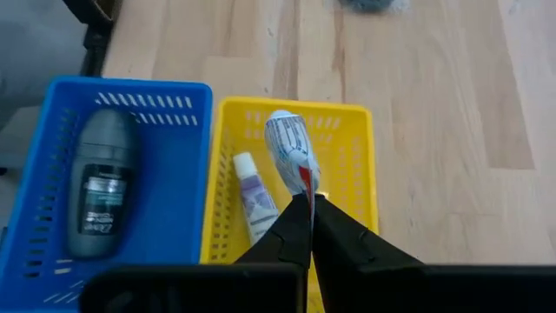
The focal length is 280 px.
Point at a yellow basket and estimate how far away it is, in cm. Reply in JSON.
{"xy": [360, 188], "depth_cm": 20.6}
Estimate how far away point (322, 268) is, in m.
0.083
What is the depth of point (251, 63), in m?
0.276
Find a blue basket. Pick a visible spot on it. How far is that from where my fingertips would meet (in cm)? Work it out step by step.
Where the fingertips would meet: at (307, 207), depth ~ 10.9 cm
Blue basket: at (188, 156), depth ~ 24.3 cm
Ahead = object depth - fingertip depth = 24.3 - 10.9 = 13.4 cm
Right of the fingertips ~ -8.9 cm
Down from the fingertips ~ -2.0 cm
Distance = sqrt(ahead**2 + right**2 + down**2) = sqrt(13.4**2 + (-8.9)**2 + (-2.0)**2) = 16.2 cm
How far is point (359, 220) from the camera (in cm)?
20.4
